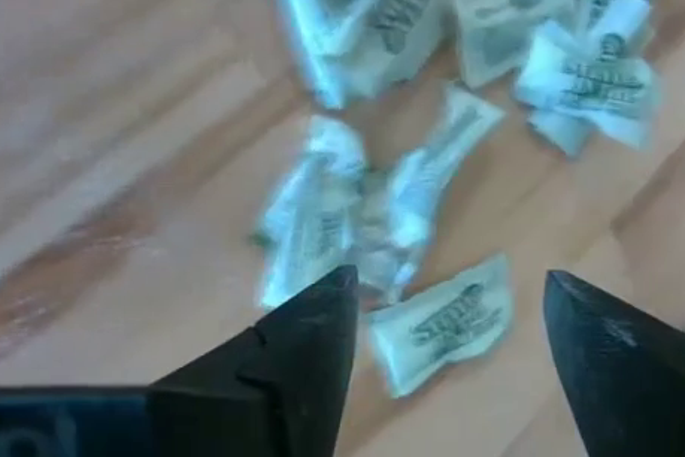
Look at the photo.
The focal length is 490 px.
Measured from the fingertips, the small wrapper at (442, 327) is 7.2 centimetres away.
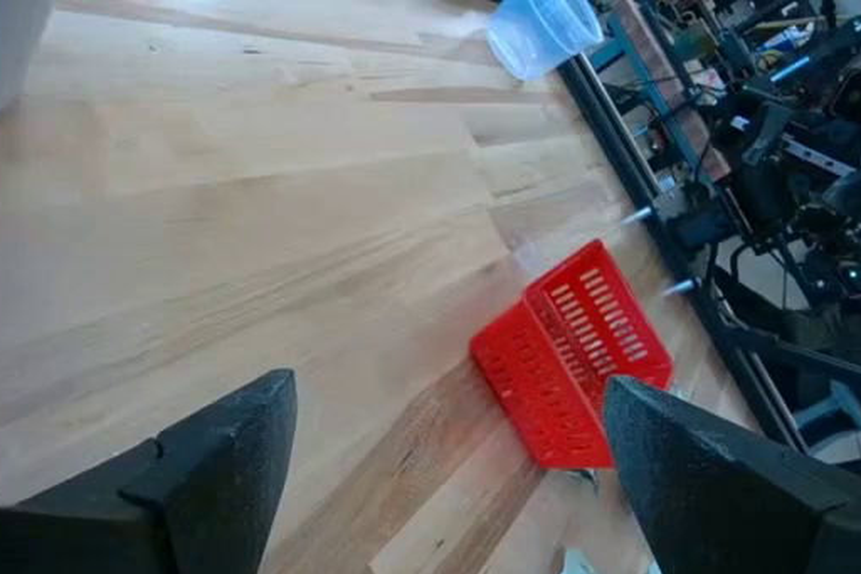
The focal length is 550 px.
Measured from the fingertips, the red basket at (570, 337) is 32.8 centimetres away.
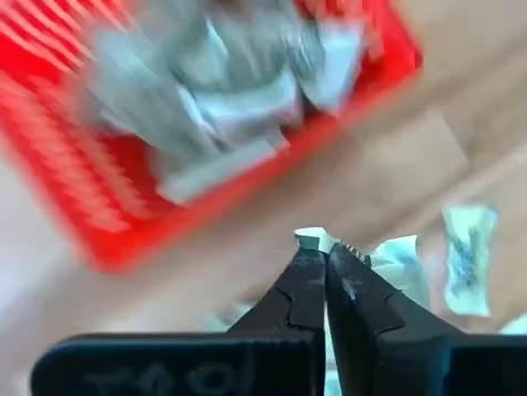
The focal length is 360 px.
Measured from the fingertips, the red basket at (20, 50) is 15.4 centimetres away.
